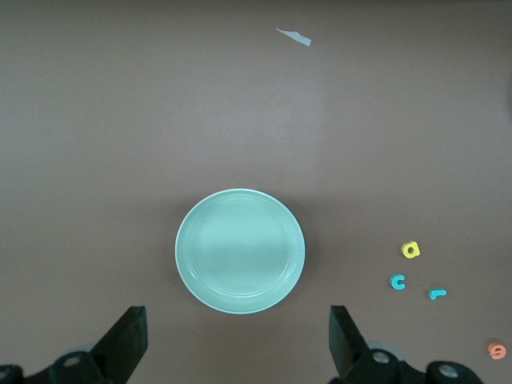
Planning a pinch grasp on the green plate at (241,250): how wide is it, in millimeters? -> 196 millimeters
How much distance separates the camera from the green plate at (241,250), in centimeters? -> 49 centimeters
